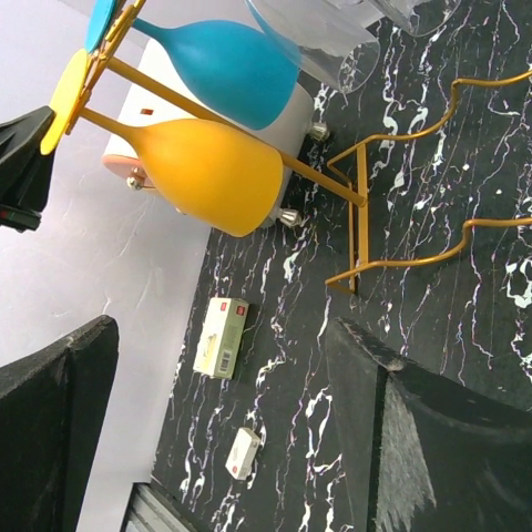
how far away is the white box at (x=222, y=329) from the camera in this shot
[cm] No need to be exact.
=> Close to 68 centimeters.
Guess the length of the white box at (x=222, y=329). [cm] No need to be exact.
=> 11 centimeters end to end.
